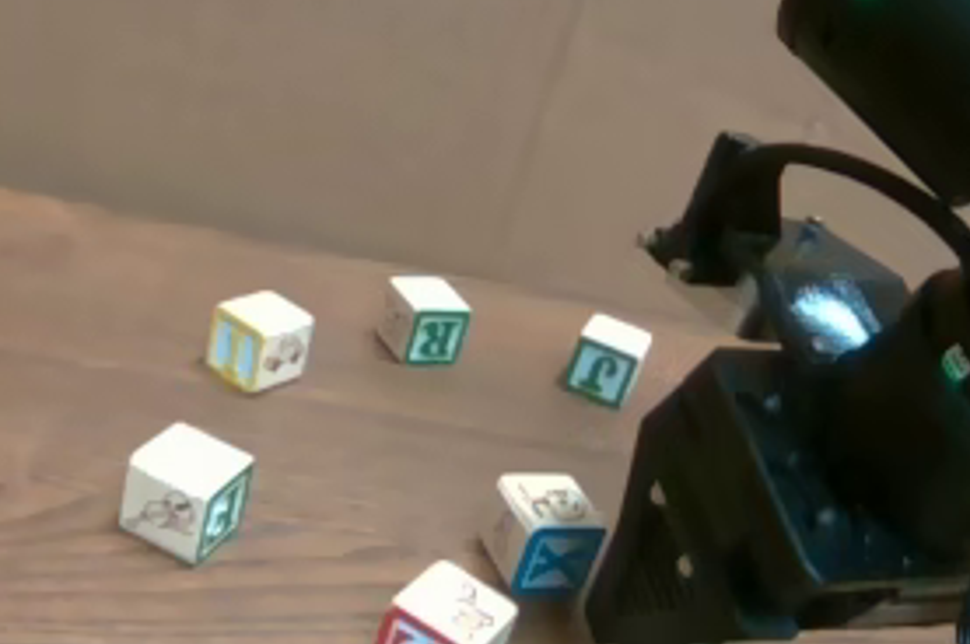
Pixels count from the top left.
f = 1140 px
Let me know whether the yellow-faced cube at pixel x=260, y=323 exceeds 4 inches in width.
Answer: No.
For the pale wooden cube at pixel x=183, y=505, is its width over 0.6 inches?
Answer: Yes.
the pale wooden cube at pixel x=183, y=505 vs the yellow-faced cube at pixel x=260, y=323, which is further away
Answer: The yellow-faced cube.
